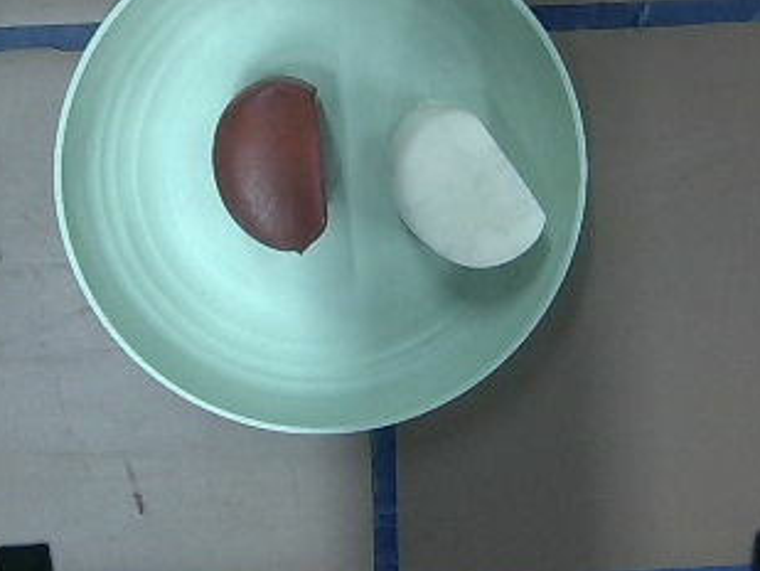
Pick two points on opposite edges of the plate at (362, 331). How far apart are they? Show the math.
Actual span ≈ 19.7 cm
Opposite edges: (55, 172), (584, 172)
Span in the image = 584 − 55 = 529 px
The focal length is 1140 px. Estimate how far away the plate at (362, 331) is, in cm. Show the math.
Depth = focal length × actual span ÷ span in the image = 1140 × 19.7 ÷ 529 = 42.5 cm
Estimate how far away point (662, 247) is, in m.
0.460
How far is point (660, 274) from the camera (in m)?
0.462
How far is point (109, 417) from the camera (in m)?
0.471
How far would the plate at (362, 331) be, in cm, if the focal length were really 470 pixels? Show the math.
Depth = focal length × actual span ÷ span in the image = 470 × 19.7 ÷ 529 = 17.5 cm
